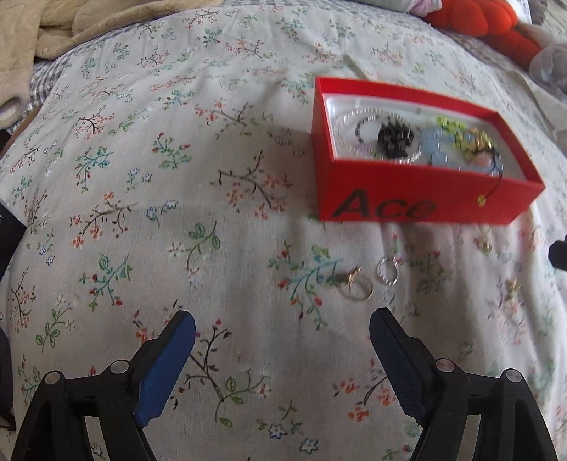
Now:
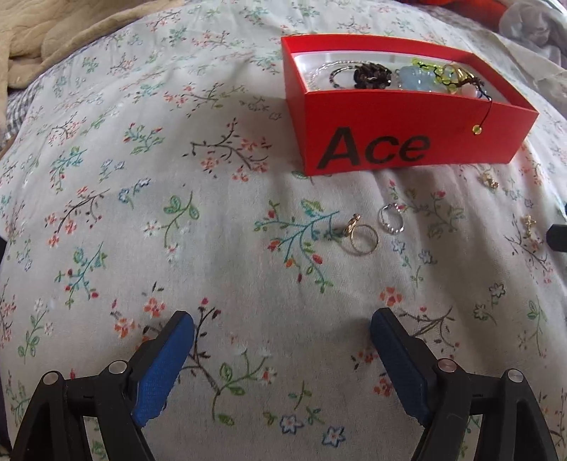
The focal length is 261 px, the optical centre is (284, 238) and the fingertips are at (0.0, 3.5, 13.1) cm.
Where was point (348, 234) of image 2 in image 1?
[348, 282]
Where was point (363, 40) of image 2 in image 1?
[393, 90]
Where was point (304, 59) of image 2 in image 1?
[334, 101]
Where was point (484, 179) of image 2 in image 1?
[480, 242]
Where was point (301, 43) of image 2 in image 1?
[333, 85]
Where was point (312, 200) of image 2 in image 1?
[321, 247]
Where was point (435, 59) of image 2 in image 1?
[459, 115]
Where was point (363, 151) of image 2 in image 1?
[374, 209]
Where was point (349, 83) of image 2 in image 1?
[372, 138]
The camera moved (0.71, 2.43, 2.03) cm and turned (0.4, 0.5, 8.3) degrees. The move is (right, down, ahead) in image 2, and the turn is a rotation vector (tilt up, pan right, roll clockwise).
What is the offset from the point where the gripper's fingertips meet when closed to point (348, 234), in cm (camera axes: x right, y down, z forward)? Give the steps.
In image 1: (348, 282)
Lens distortion: small
Corrected for the turn = (348, 282) rotated by (-0.4, -0.5, -8.3) degrees = (351, 274)
Parallax in y = 274 − 234 = 40 px
Pixels from centre = 274 − 238 = 36 px
Depth = (focal length × move down − pixels from centre × move ahead) ÷ parallax = (261 × 2.43 − 36 × 2.03) ÷ 40 = (634.23 − 73.08) ÷ 40 = 561.15 ÷ 40 = 14.0 cm
Right of the camera = (x − centre x) × depth ÷ focal length = (348 − 284) × 14.0 ÷ 261 = 3.4 cm
Down from the camera = (y − centre y) × depth ÷ focal length = (234 − 238) × 14.0 ÷ 261 = -0.2 cm
Offset = (right, down, depth) − fingertips = (3.4, -0.2, 14.0) − (0.0, 3.5, 13.1) = (3.4, -3.7, 0.9) cm
Between the fingers? no
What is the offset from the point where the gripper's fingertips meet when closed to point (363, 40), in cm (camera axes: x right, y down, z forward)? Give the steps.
In image 1: (393, 90)
Lens distortion: too large to triangulate
Estimated depth ≈ 15.0 cm
Right of the camera ≈ 6.0 cm
Down from the camera ≈ -15.1 cm
Offset = (right, down, depth) − fingertips = (6.0, -15.1, 15.0) − (0.0, 3.5, 13.1) = (6.0, -18.6, 1.9) cm
Between the fingers? no
